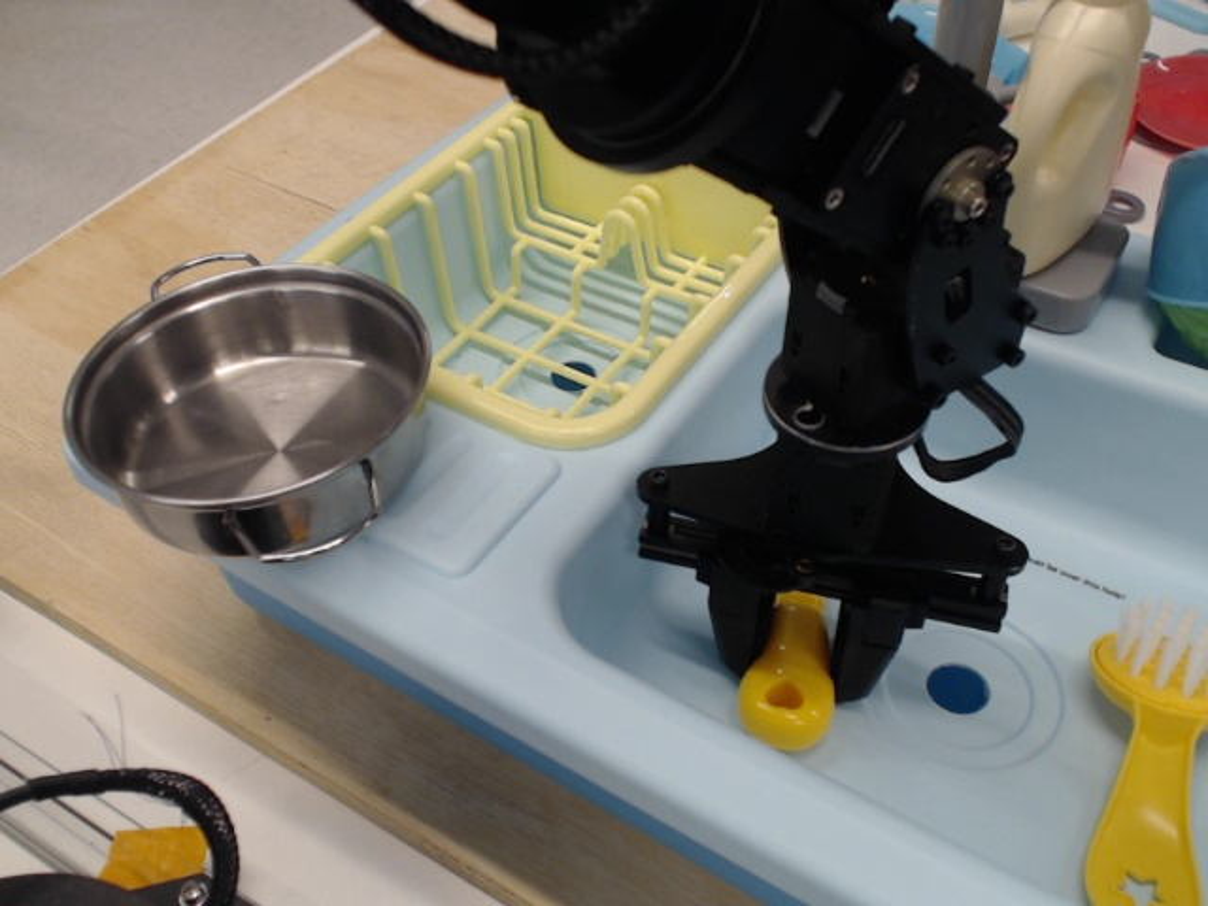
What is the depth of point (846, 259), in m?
0.256
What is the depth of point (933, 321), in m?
0.235
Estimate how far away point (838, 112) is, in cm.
19.4
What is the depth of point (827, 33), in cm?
18.0
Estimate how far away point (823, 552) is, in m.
0.298
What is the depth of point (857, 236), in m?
0.209
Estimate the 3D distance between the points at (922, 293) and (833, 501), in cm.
7.4
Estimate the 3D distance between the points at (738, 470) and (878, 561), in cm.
4.6
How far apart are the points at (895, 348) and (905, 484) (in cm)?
7.7
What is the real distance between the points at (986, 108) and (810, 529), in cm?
12.0
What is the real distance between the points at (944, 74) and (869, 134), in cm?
1.7
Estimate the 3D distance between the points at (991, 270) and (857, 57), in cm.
6.9
